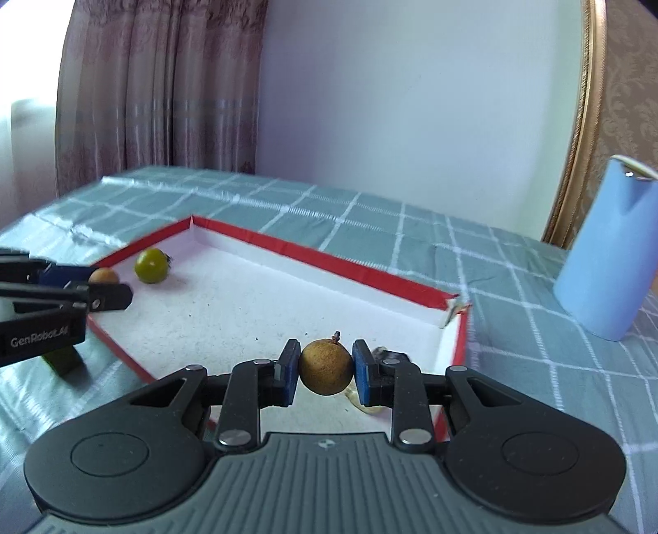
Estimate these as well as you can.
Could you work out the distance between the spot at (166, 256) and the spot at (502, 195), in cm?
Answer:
It comes to 97.4 cm.
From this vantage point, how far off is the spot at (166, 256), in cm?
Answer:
The spot at (166, 256) sits about 27.9 cm away.
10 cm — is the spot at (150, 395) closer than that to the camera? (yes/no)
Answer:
Yes
